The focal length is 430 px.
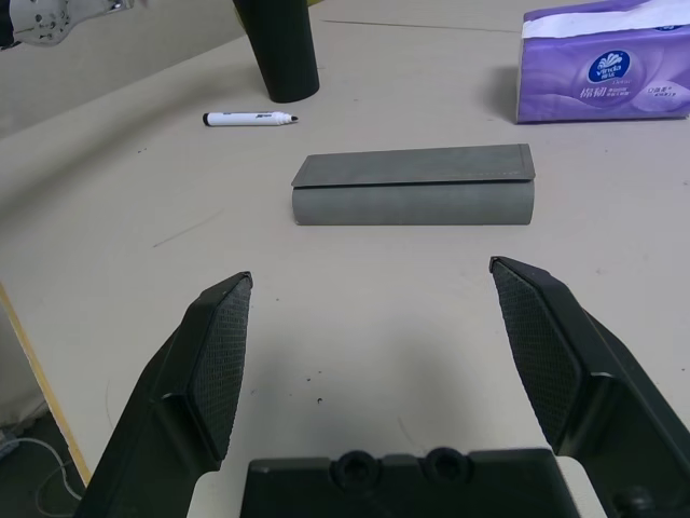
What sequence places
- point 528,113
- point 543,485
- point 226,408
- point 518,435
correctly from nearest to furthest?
point 543,485 < point 226,408 < point 518,435 < point 528,113

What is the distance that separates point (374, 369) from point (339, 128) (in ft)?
0.887

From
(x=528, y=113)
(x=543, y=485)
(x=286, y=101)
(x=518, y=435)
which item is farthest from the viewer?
(x=286, y=101)

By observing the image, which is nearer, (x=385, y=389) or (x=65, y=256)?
(x=385, y=389)

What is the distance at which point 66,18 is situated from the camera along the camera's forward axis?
334 mm

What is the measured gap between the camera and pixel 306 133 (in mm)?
411

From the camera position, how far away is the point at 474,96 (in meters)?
0.411

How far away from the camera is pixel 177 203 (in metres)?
0.355

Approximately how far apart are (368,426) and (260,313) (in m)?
0.094

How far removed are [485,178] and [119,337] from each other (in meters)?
0.236

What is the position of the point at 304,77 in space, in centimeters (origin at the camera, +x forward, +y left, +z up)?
(46.2, 3.8, 19.9)

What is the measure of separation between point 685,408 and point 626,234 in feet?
0.359

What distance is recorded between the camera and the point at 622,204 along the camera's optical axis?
26.0 cm

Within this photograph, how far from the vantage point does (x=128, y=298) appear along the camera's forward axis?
27.4 cm

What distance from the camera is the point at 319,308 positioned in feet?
0.792

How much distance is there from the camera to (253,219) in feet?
1.055

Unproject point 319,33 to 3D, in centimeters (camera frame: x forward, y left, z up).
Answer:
(66.1, 3.1, 35.5)

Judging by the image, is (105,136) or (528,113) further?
(105,136)

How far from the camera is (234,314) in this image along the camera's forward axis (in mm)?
113

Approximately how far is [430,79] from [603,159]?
222mm

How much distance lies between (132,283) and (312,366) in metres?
0.151

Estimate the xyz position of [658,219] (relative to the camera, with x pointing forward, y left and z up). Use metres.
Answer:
(0.244, -0.187, 0.023)

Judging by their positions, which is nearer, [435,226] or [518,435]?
[518,435]
